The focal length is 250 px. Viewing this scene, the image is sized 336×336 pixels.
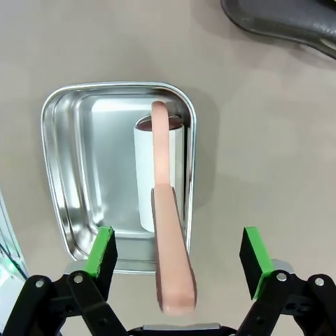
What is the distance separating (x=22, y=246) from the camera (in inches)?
12.45

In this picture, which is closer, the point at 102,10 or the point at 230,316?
the point at 102,10

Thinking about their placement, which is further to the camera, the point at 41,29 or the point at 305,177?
the point at 305,177

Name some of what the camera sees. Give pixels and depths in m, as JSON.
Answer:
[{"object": "white lint roller", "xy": [142, 182], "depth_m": 0.225}, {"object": "steel pan", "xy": [86, 182], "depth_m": 0.269}]

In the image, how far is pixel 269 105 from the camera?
232 millimetres

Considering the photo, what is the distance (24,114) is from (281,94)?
10.69 inches

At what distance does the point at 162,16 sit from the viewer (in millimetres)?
208

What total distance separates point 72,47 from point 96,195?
161mm

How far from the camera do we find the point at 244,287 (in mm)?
324

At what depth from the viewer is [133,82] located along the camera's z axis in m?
0.179

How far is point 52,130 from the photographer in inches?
8.18

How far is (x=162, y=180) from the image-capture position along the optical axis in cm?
19.0

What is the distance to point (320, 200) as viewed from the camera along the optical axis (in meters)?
0.268

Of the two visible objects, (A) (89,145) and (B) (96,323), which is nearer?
(B) (96,323)

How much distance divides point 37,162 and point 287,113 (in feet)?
0.910

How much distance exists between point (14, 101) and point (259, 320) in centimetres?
29.3

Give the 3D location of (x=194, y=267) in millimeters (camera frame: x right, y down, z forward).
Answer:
(34, 129, 311)

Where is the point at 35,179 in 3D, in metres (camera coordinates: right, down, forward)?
(-0.158, 0.013, 0.275)
